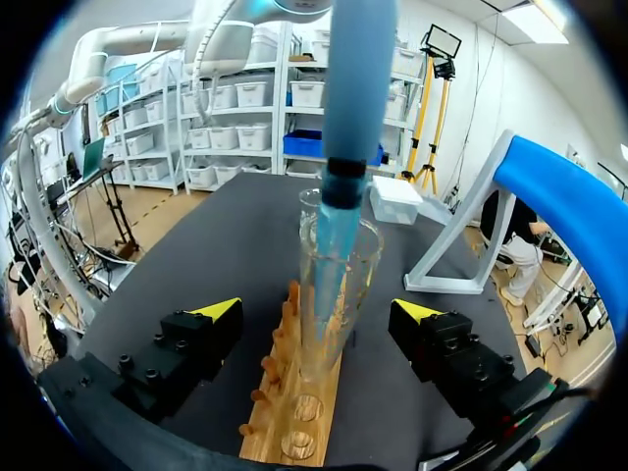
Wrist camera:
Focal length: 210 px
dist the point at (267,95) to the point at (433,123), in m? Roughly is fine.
1.7 meters
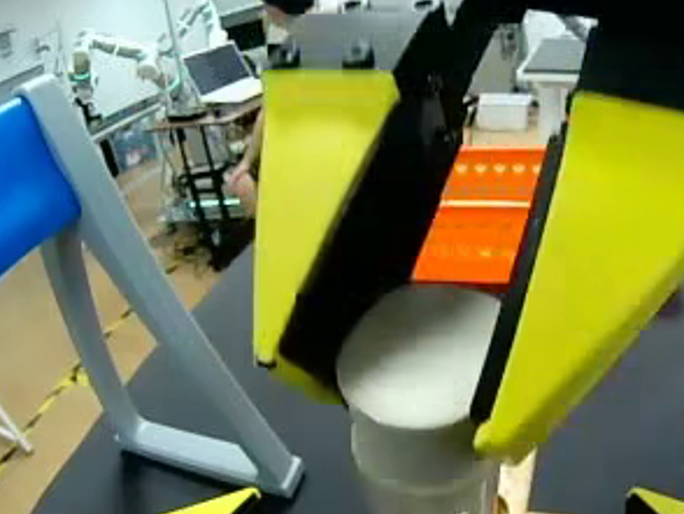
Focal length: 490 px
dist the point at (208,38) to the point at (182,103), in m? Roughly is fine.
0.8 meters
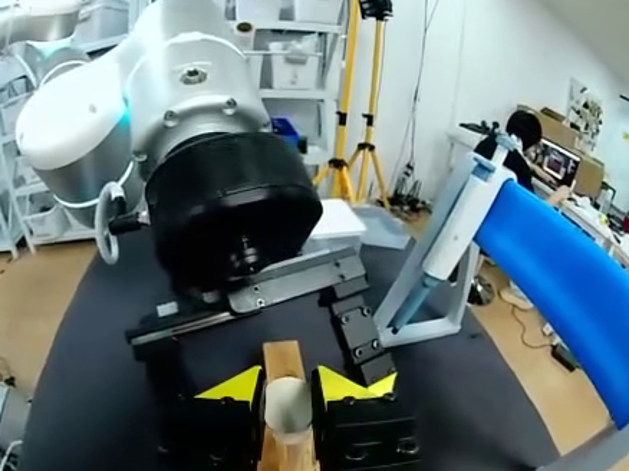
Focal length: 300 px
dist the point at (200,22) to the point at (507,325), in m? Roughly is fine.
1.9 meters
